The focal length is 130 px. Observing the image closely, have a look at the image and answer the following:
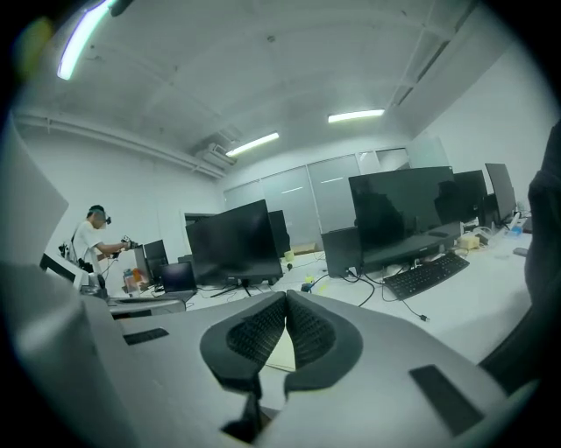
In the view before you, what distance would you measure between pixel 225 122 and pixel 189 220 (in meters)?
2.49

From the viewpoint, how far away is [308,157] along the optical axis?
3.19 m

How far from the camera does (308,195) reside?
322.5 cm

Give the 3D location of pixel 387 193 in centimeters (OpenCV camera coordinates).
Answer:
(42.9, -13.2, 45.6)

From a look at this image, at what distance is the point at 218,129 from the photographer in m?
2.62

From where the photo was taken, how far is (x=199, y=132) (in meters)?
2.50

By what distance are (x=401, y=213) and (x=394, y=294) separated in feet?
1.07

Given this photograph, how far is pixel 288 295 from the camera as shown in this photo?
9.7 centimetres

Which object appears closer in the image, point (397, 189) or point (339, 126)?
point (397, 189)

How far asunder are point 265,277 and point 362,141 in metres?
3.99

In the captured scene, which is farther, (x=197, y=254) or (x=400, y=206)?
(x=197, y=254)

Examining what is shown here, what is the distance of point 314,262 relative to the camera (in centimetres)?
102.6

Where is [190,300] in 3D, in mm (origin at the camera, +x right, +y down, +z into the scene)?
(-577, 468, 671)

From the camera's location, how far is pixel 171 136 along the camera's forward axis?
2217 mm

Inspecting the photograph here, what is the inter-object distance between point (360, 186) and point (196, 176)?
3963mm

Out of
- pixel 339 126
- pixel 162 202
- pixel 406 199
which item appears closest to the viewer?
pixel 406 199

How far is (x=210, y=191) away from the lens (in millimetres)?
3580
